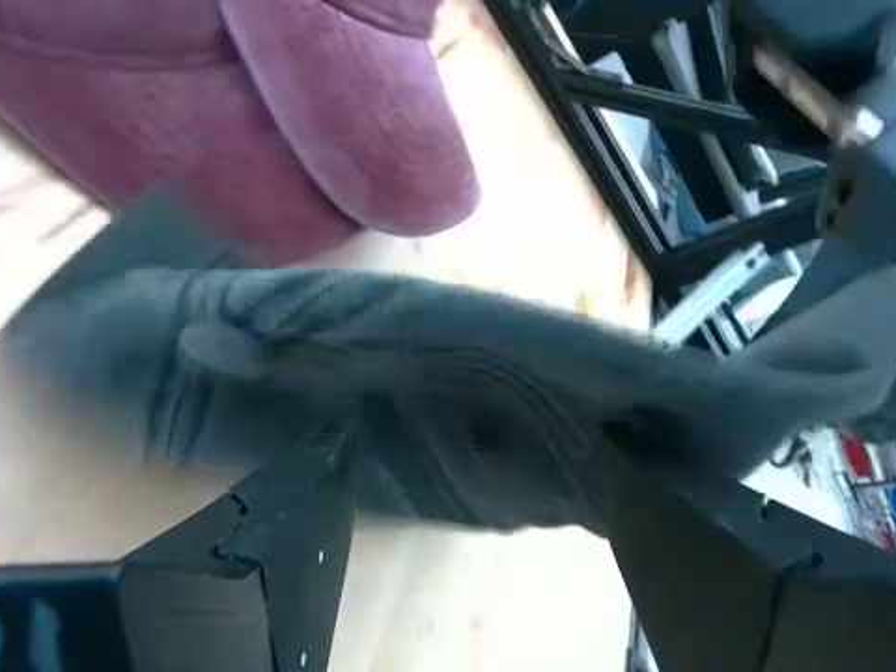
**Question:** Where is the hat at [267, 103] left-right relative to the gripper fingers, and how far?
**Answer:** Left by 62 mm

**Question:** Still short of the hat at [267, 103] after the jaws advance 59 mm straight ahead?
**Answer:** Yes

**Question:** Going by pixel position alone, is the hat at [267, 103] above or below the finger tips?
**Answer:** Above

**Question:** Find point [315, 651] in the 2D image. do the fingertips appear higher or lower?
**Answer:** Higher

